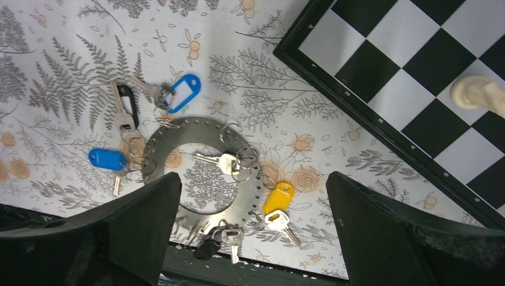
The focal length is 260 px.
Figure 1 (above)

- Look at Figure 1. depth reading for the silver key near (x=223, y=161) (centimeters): 26.7
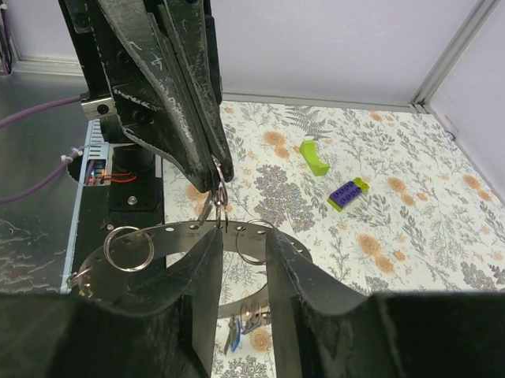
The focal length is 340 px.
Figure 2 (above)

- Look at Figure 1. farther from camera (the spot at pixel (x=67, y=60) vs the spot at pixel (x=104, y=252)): spot at pixel (x=67, y=60)
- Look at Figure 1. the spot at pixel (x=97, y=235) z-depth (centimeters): 7.2
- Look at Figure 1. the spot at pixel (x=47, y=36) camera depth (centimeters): 26.3
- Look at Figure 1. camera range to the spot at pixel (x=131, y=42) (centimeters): 24.9
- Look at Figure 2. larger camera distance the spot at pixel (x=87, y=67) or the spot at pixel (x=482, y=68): spot at pixel (x=482, y=68)
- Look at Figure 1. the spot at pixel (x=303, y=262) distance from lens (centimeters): 29.5
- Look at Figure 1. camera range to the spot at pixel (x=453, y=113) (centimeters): 19.8
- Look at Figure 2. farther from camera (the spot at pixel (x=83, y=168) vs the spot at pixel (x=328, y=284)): spot at pixel (x=83, y=168)
